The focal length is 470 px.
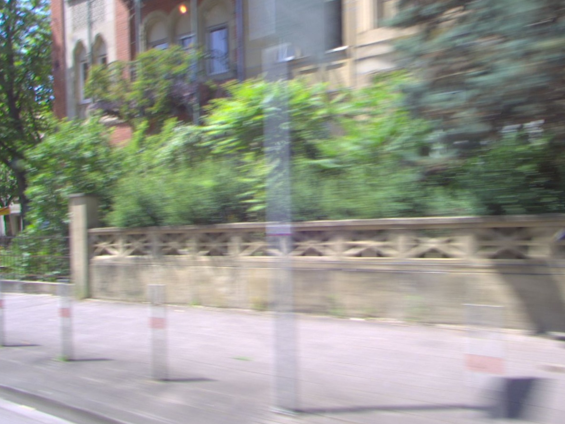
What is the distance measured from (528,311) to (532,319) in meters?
0.10

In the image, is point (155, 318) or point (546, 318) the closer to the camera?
point (546, 318)

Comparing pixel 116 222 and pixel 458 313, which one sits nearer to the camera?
pixel 458 313

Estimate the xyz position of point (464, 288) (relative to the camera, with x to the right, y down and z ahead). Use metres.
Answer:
(2.37, 0.95, 5.91)

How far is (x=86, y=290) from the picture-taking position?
955cm

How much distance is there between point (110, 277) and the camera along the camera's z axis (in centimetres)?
930

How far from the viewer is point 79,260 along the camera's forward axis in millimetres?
9667

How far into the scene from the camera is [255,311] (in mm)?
7387

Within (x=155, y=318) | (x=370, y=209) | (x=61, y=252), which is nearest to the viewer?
(x=370, y=209)

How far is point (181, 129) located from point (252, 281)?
7000 millimetres

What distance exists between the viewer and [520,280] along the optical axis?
18.3 ft

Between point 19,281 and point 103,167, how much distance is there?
3.17 meters

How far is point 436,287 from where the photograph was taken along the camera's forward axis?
6069mm

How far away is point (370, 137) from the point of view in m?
9.15

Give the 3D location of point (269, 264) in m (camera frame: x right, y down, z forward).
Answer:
(-0.20, 0.80, 7.42)

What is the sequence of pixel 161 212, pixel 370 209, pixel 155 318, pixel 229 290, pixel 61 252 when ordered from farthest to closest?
1. pixel 61 252
2. pixel 161 212
3. pixel 229 290
4. pixel 155 318
5. pixel 370 209

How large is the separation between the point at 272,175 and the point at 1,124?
1649cm

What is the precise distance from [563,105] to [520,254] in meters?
2.08

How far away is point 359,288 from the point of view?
6.63 m

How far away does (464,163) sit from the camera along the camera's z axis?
768 cm

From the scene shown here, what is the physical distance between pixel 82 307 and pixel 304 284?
4.36 m

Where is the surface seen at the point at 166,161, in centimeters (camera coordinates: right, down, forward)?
(-315, -131, 1288)

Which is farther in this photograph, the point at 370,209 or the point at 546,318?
the point at 370,209
